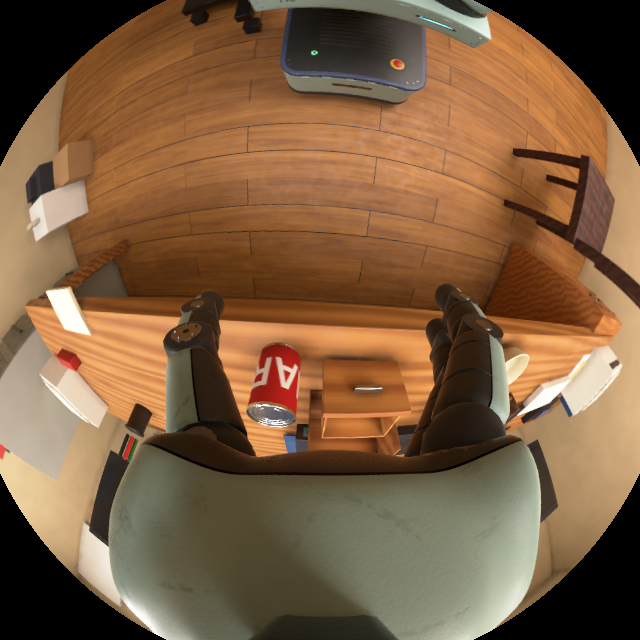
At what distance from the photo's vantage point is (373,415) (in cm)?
26.0

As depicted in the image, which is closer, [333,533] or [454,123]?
[333,533]

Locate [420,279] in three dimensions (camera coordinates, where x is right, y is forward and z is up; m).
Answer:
(0.561, 1.090, 0.226)

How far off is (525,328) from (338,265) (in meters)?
0.870

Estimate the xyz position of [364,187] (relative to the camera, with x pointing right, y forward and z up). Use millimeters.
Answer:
(197, 811, 588)

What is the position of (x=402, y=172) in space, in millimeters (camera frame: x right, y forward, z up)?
(370, 751, 661)

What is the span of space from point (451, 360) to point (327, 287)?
108.4 centimetres

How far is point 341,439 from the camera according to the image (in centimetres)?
42.7

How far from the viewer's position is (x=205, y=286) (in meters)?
1.127

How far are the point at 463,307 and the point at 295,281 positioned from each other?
1055 millimetres

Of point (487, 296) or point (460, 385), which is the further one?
point (487, 296)

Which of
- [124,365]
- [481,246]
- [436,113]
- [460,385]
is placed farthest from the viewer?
[481,246]

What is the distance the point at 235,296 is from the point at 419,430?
1234 mm

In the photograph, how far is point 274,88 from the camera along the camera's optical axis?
1.660ft

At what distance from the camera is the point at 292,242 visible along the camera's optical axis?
3.222 feet

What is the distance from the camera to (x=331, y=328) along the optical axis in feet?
1.000

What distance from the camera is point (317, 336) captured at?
31.4 centimetres

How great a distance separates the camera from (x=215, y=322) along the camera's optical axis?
0.387 ft

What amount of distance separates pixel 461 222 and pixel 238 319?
1147 mm

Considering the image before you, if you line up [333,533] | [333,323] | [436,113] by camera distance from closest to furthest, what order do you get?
[333,533], [333,323], [436,113]

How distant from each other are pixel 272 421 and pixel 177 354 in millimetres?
236

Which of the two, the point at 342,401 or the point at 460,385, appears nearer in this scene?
the point at 460,385

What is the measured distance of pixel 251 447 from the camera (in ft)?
0.183
